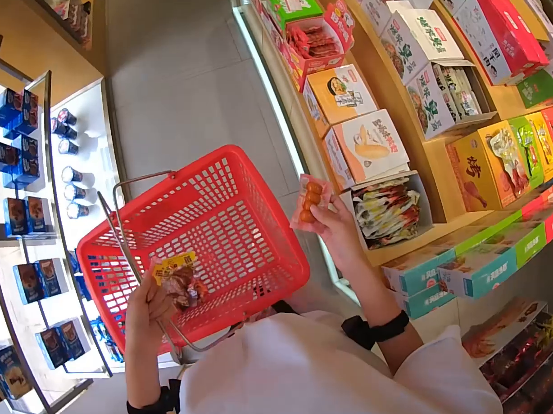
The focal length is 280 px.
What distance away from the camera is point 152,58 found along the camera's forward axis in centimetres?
144.1

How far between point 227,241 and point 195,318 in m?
0.24

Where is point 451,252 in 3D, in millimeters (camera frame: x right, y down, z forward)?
(497, 127, 664)

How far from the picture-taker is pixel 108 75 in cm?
142.5

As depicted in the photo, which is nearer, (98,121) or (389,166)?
(389,166)

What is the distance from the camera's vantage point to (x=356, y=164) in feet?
2.21

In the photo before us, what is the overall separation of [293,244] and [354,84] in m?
0.51

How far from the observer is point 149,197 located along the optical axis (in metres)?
0.54

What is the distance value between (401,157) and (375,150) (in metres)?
0.08

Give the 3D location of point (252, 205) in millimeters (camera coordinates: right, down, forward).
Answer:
(-67, -3, 776)

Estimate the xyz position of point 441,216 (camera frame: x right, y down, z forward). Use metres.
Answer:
(0.466, 0.026, 0.685)

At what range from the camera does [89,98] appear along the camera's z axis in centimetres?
146.4

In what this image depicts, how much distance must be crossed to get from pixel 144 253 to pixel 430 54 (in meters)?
0.97

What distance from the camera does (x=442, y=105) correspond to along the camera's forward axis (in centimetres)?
54.2

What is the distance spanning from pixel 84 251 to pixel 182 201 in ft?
0.90

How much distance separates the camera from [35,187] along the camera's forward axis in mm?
1243

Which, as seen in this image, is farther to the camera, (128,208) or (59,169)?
(59,169)

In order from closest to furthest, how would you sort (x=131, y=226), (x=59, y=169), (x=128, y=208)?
(x=128, y=208), (x=131, y=226), (x=59, y=169)

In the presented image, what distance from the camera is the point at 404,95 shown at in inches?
27.20

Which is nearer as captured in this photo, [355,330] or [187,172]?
[355,330]

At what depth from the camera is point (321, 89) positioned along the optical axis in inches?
28.23

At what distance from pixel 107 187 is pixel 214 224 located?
158.7 centimetres

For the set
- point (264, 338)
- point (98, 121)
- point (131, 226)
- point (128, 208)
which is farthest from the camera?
point (98, 121)
